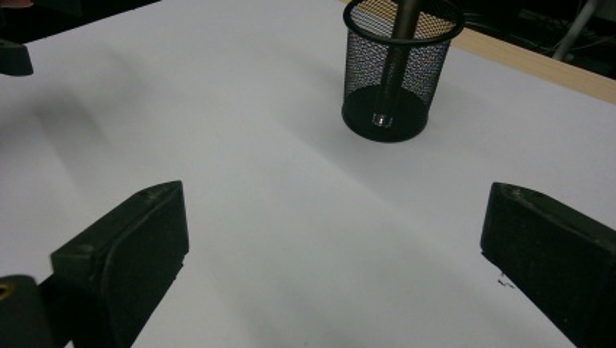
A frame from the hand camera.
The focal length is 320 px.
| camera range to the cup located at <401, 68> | 23 centimetres. |
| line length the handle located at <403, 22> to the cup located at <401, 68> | 4 centimetres. |
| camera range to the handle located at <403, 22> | 24 centimetres. |
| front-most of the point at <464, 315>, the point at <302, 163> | The point at <464, 315>. |
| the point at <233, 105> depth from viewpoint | 33 centimetres. |
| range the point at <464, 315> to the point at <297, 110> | 22 centimetres. |
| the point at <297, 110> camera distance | 32 centimetres. |
